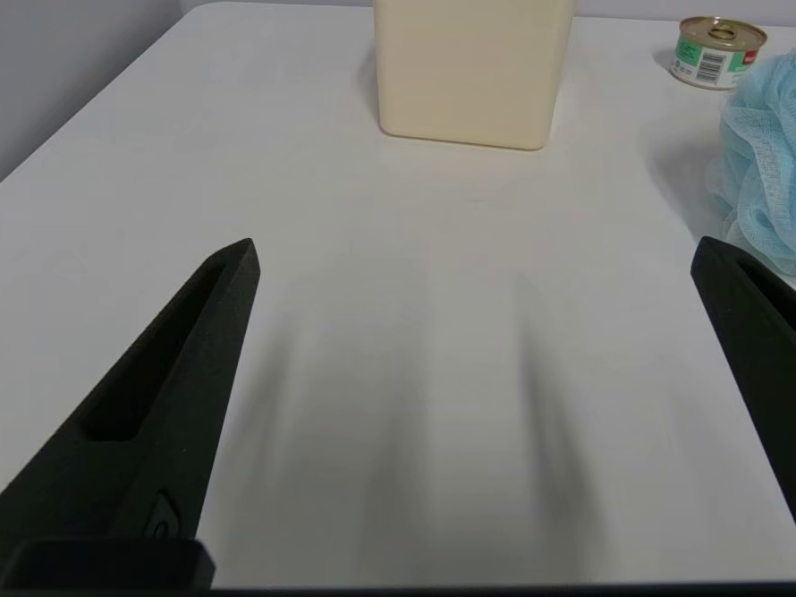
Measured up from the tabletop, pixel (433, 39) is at seven centimetres.
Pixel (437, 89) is four centimetres above the tabletop.
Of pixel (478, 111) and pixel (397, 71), pixel (397, 71) is higher.
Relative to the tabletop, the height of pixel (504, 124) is two centimetres.
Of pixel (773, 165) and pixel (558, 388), pixel (558, 388) is lower.
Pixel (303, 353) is zero centimetres above the tabletop.
